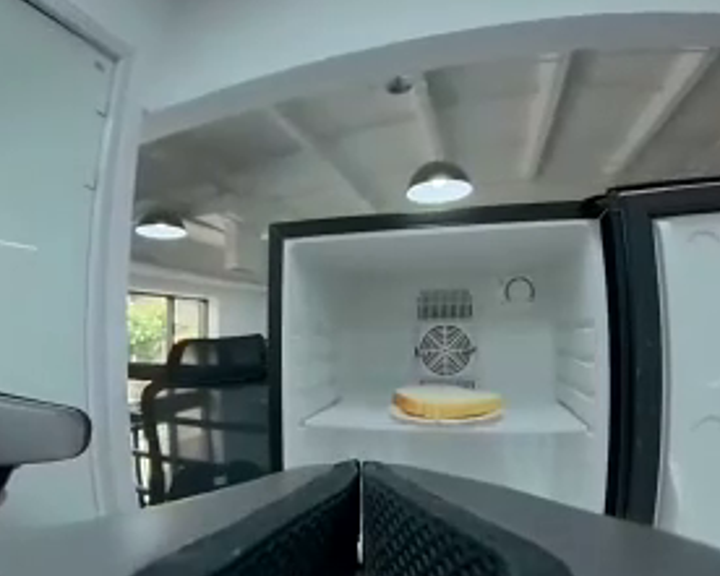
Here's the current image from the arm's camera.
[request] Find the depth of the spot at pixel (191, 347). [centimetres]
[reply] Maybe 127.8cm.
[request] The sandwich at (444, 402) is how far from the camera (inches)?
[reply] Maybe 18.6in.
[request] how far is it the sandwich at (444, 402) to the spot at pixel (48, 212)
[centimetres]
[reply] Around 152.4cm, point to point.
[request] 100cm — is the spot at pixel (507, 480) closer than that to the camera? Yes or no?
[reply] Yes
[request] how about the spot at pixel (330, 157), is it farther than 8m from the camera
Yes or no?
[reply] No
